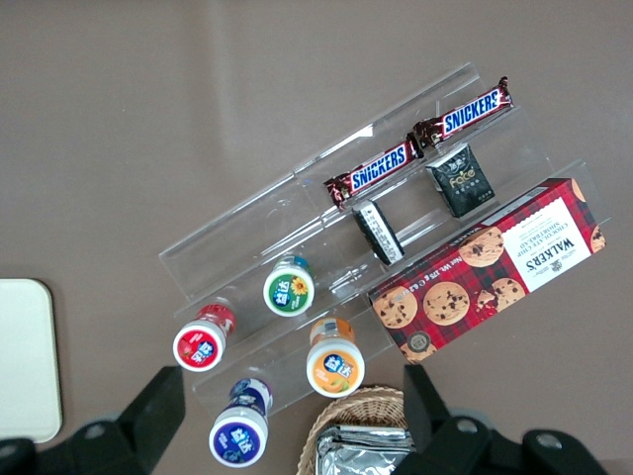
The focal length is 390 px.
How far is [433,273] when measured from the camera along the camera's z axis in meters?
0.419

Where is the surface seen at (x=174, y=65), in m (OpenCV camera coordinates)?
(-0.209, -0.238, 0.557)

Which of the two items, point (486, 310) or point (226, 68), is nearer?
point (486, 310)

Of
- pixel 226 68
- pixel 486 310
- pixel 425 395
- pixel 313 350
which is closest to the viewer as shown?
pixel 425 395

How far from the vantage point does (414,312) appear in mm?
422

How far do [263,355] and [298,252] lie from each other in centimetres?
15.2

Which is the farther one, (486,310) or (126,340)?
(126,340)

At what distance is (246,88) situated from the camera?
1.846 ft

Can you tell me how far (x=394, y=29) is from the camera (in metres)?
0.554

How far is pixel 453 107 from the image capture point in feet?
1.841

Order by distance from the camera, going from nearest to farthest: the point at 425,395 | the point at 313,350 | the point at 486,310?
1. the point at 425,395
2. the point at 313,350
3. the point at 486,310

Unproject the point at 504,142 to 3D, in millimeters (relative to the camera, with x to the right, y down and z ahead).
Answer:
(264, -134, 571)

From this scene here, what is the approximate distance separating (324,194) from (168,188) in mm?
229

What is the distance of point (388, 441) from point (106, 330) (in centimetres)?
44.9

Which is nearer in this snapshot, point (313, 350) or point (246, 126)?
point (313, 350)

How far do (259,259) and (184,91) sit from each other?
263 mm

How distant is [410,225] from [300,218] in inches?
6.60

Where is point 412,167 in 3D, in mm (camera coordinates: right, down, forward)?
(107, -79, 463)

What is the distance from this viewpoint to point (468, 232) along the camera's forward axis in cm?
46.2

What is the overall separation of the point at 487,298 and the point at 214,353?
0.968 feet

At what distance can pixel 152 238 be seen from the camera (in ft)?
1.909

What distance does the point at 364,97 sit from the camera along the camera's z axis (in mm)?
566

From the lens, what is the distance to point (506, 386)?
0.624 meters
